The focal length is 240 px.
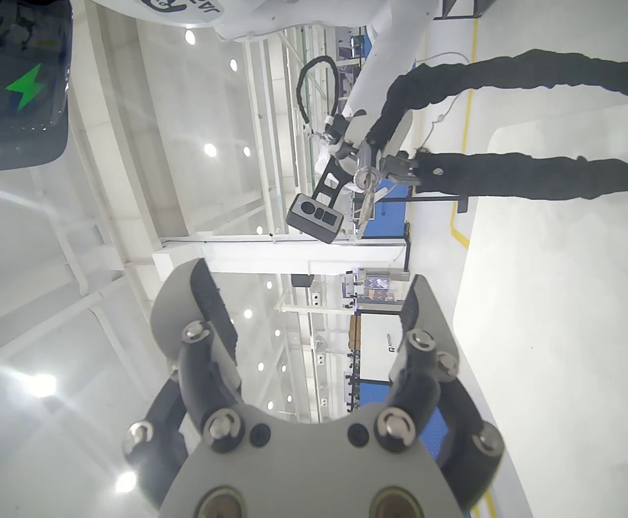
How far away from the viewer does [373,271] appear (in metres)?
4.871

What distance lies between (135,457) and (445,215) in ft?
10.905

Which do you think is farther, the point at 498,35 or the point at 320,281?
the point at 320,281

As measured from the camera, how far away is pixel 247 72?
14.713 feet

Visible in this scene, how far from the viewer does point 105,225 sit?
11.792ft

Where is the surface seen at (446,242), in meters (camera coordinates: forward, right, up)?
(2.808, 1.645, 0.334)

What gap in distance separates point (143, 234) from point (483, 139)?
467.7 cm

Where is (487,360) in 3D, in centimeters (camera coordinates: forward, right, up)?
(54.6, 42.7, -21.8)

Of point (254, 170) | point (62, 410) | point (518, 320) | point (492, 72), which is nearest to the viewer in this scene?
point (492, 72)

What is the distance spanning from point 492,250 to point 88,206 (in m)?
4.810

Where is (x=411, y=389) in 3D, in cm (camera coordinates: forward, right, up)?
(7.0, 3.1, -3.6)

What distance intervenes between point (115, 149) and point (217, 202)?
197.6 cm

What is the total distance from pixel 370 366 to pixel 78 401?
4.184 m

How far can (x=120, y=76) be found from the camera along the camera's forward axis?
312.3 cm

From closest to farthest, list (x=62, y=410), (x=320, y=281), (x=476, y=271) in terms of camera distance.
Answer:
(x=476, y=271)
(x=62, y=410)
(x=320, y=281)

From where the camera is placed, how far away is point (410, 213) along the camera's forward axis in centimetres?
439.5

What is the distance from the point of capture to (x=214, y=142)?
450.7cm

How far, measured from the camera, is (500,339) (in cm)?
49.7

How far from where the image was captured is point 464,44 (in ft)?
7.045

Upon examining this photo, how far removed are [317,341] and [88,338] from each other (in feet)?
16.462

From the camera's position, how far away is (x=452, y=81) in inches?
6.37

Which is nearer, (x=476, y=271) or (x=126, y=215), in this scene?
(x=476, y=271)

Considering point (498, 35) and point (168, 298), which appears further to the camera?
point (498, 35)
